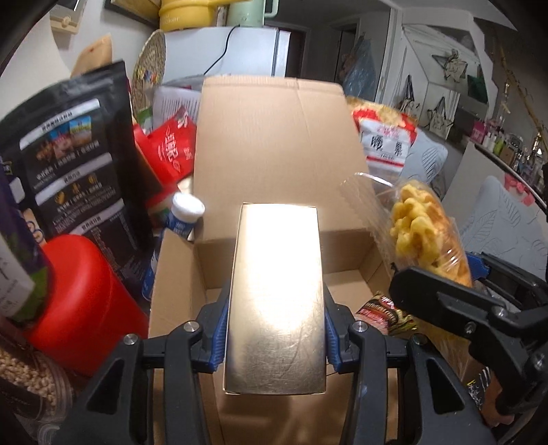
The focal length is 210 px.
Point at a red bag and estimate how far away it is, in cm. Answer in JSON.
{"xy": [171, 150], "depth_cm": 28.8}
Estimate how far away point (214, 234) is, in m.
0.206
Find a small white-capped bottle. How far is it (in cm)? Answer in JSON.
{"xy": [185, 215], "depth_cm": 17.9}
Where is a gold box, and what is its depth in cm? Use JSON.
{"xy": [276, 294], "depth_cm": 9.3}
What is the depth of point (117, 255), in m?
0.176
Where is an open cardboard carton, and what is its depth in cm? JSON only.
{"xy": [274, 144], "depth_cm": 23.9}
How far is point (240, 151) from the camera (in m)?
0.228
